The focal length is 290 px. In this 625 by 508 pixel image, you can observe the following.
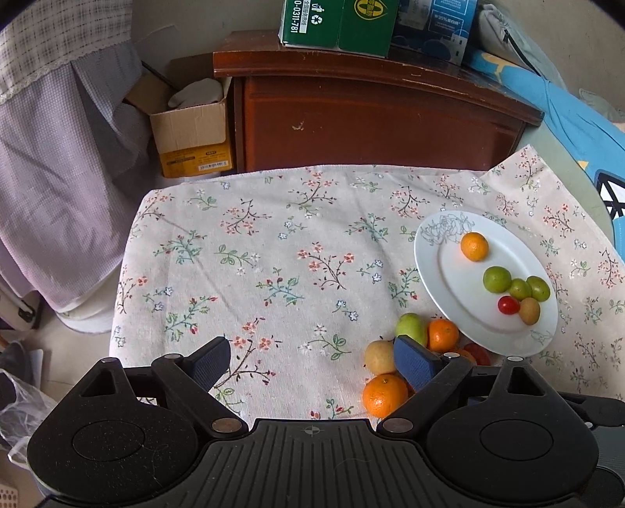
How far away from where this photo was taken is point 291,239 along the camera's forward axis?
0.29 meters

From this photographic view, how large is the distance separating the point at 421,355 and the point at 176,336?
18.7 cm

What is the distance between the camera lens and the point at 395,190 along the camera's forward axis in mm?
350

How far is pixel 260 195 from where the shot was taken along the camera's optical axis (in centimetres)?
33.0

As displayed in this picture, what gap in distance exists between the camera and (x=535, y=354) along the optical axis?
230 millimetres

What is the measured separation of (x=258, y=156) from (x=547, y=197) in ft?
1.41

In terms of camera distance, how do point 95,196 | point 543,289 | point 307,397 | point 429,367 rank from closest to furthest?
point 429,367 → point 307,397 → point 543,289 → point 95,196

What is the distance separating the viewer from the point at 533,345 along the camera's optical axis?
22.3cm

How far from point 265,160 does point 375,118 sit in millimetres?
145

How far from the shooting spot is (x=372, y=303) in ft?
0.83

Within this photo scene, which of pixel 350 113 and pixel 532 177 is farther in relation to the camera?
pixel 532 177

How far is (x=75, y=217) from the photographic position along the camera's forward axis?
1.118ft

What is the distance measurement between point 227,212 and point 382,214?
178mm

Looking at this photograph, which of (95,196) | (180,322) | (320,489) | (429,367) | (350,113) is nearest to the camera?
(320,489)

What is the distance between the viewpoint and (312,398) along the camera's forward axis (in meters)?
0.20

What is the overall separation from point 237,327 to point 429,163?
352 millimetres

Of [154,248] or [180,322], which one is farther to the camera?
[154,248]

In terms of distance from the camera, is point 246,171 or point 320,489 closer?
point 320,489

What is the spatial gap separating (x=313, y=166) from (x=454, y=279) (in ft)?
0.72

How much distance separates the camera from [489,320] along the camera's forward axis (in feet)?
0.81

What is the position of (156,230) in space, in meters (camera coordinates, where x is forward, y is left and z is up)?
(0.278, 0.167, 0.043)

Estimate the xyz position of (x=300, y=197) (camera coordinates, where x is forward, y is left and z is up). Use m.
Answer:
(0.335, 0.015, 0.086)

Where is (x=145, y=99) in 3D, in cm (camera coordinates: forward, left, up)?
(38.4, 29.3, 30.0)
